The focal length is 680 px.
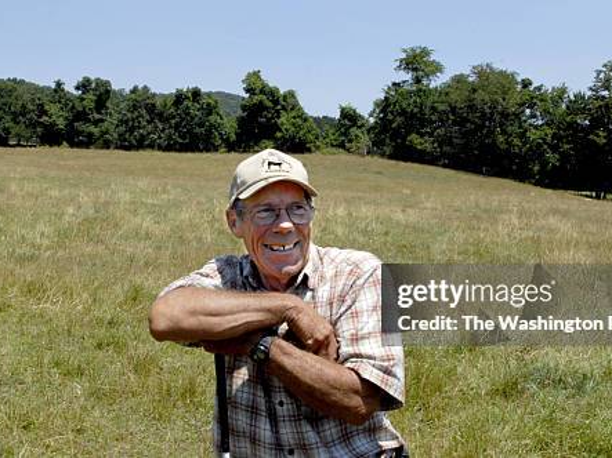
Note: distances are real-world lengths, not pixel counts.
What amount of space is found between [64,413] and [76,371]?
793mm

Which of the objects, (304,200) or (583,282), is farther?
(583,282)

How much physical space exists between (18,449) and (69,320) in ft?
8.29

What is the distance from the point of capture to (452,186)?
5136cm

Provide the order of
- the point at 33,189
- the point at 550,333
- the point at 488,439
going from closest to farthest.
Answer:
the point at 488,439, the point at 550,333, the point at 33,189

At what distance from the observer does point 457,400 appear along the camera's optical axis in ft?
16.0

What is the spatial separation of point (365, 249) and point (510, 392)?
23.8 ft

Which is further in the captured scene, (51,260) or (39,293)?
(51,260)

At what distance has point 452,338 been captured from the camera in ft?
20.6

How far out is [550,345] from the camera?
20.2 feet

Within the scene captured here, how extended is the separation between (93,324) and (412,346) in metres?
2.98

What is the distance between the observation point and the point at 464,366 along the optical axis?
549cm

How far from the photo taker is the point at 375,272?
2485 millimetres

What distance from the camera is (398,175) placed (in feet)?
191

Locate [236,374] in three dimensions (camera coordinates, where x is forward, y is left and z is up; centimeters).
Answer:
(254, 26, -54)

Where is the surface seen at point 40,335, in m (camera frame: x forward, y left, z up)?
(6.02, 2.35, -0.95)

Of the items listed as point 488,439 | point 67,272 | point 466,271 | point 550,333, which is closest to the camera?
point 488,439

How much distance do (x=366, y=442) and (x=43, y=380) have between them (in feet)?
11.0

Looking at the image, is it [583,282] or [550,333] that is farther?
[583,282]

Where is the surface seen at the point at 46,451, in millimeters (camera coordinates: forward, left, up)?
(3989, 1526, -1310)

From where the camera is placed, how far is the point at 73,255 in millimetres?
10254

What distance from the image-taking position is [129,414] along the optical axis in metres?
4.58

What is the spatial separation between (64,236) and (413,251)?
624cm
